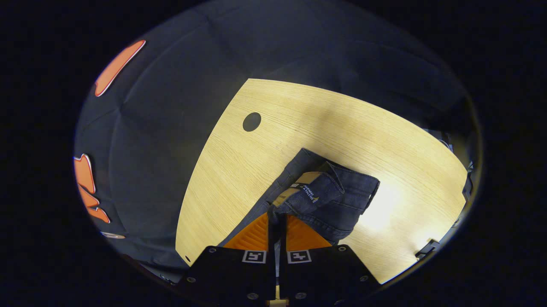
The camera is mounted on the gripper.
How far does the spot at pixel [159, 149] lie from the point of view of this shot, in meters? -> 0.267m
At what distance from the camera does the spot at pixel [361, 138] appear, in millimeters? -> 201mm
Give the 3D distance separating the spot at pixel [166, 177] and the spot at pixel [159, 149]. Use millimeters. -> 119mm
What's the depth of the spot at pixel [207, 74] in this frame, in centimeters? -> 26.2cm
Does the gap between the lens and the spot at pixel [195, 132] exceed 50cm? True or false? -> false
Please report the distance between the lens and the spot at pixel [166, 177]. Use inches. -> 12.9in
